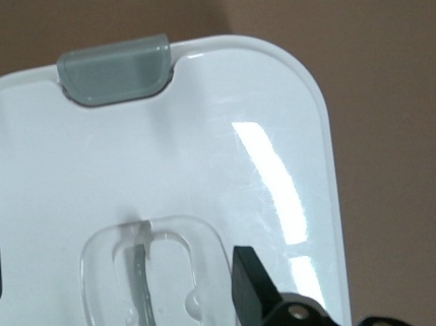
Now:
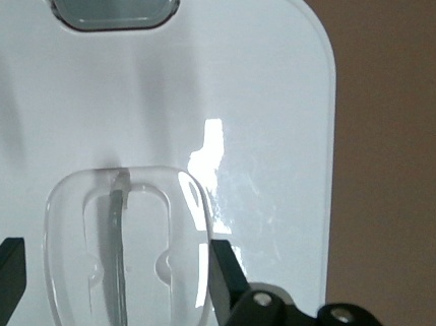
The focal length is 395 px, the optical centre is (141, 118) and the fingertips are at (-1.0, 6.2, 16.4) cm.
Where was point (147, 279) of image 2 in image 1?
[178, 317]
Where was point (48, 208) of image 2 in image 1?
[82, 263]
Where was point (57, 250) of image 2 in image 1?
[94, 300]
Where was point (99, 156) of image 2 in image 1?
[120, 213]
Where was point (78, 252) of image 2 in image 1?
[113, 299]
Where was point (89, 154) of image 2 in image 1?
[112, 212]
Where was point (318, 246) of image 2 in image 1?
[335, 273]
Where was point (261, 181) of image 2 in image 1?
[271, 219]
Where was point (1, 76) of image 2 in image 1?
[28, 154]
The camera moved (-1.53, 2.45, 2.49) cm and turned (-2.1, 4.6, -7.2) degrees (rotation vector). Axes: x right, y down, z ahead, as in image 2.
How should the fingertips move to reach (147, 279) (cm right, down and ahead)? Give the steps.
Match in image 1: (178, 317)
Lens distortion: small
Without the rotation = (178, 317) rotated by (2.1, -4.6, 7.2) degrees = (122, 300)
Shift in x = 122 - 147 = -25 px
Pixels from centre = 122 - 141 = -19 px
Depth = (focal length · move right - pixels from centre · move ahead) / shift = (395 · (-1.53) - (-19) · 2.49) / (-25) = (-604.35 - (-47.31)) / (-25) = -557.04 / (-25) = 22.3 cm
Right of the camera = (x - centre x) · depth / focal length = (147 - 141) · 22.3 / 395 = 0.3 cm
Down from the camera = (y - centre y) · depth / focal length = (279 - 118) · 22.3 / 395 = 9.1 cm
Offset = (right, down, depth) - fingertips = (0.3, 9.1, 22.3) - (-1.0, 6.2, 16.4) = (1.3, 2.9, 5.9) cm
Between the fingers? no
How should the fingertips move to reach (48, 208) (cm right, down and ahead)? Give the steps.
Match in image 1: (82, 263)
Lens distortion: small
Without the rotation = (82, 263) rotated by (2.1, -4.6, 7.2) degrees = (33, 239)
Shift in y = 239 - 208 = 31 px
Pixels from centre = 239 - 118 = 121 px
Depth = (focal length · move down - pixels from centre · move ahead) / shift = (395 · 2.45 - 121 · 2.49) / 31 = (967.75 - 301.29) / 31 = 666.46 / 31 = 21.5 cm
Right of the camera = (x - centre x) · depth / focal length = (48 - 141) · 21.5 / 395 = -5.1 cm
Down from the camera = (y - centre y) · depth / focal length = (208 - 118) · 21.5 / 395 = 4.9 cm
Offset = (right, down, depth) - fingertips = (-5.1, 4.9, 21.5) - (-1.0, 6.2, 16.4) = (-4.1, -1.3, 5.1) cm
Between the fingers? no
